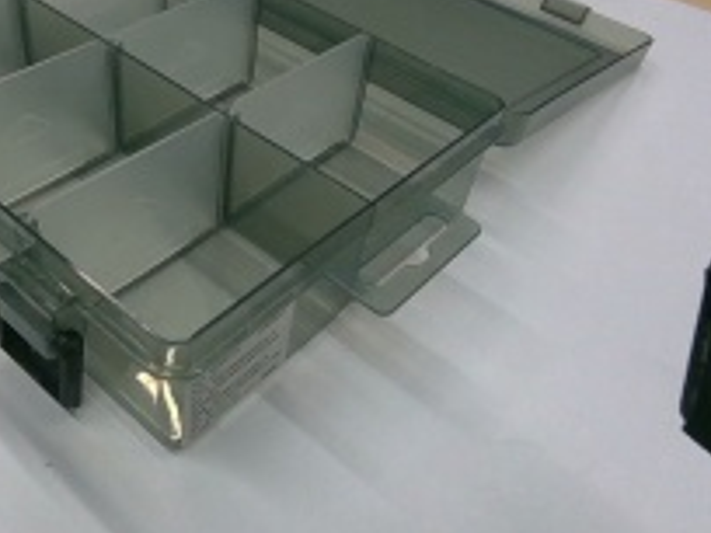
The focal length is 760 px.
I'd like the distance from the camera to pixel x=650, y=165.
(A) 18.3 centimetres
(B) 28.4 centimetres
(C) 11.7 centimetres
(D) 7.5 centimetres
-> B
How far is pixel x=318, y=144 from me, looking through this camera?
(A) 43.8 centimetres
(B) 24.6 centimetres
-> B
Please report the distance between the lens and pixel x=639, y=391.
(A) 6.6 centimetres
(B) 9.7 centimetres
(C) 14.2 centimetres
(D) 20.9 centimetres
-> D
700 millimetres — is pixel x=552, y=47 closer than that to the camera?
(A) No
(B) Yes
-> B
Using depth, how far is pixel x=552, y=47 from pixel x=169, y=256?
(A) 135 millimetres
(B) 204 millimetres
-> B
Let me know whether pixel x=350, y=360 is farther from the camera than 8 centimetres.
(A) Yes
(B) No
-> A
